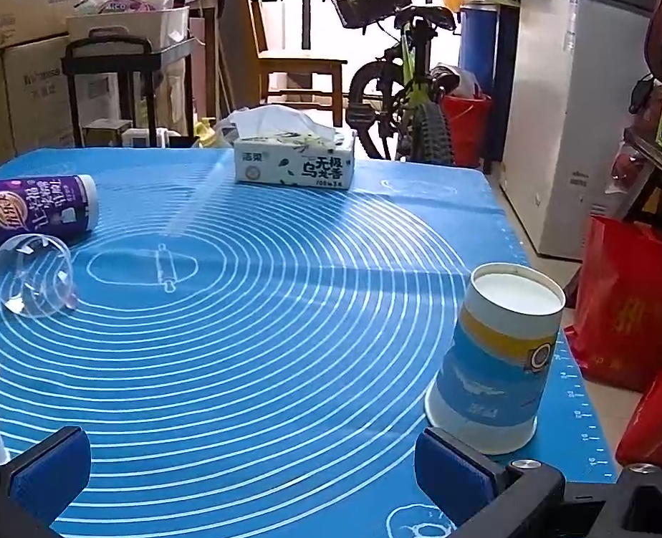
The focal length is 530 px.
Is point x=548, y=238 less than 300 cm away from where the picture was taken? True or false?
True

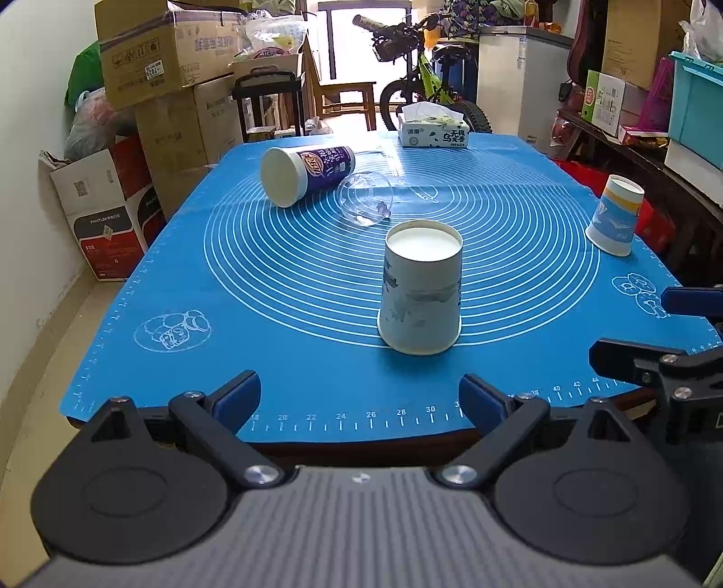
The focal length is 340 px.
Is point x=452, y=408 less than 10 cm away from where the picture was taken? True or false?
False

